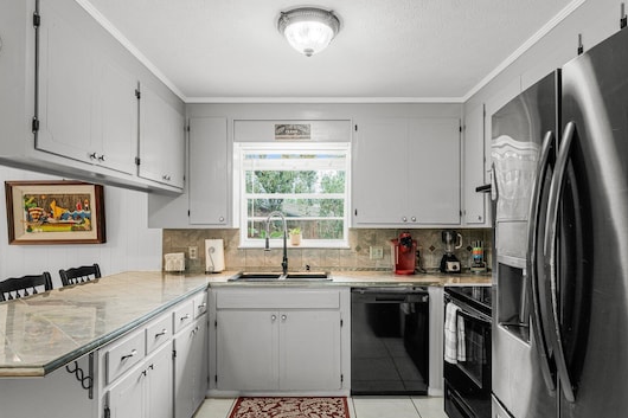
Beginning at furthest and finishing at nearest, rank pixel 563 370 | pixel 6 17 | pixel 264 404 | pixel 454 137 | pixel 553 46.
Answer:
pixel 454 137, pixel 264 404, pixel 553 46, pixel 6 17, pixel 563 370

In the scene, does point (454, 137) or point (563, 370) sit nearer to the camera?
point (563, 370)

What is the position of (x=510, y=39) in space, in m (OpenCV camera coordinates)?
(1.19, -1.02, 2.48)

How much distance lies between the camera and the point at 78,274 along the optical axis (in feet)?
10.4

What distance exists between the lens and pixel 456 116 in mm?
3566

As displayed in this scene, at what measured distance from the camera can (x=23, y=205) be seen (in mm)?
4059

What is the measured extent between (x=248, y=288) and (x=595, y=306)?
8.29ft

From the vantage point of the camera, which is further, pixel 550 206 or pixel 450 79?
pixel 450 79

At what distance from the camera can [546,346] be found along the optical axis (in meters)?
1.04

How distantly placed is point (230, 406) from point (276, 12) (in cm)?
265

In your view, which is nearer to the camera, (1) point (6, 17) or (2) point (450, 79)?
(1) point (6, 17)

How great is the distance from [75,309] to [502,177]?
6.68ft

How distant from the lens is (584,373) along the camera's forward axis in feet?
3.06

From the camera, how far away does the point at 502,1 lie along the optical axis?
2066 millimetres

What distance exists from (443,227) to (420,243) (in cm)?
27

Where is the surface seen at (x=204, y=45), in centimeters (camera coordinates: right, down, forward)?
(-68, -102, 258)

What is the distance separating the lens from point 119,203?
3936 millimetres

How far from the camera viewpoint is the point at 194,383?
277 cm

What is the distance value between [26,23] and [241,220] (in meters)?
2.40

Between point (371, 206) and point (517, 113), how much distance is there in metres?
2.24

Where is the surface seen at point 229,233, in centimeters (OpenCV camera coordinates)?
(-79, 24, 381)

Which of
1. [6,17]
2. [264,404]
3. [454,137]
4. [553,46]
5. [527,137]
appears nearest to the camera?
[527,137]

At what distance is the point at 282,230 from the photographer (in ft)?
12.7
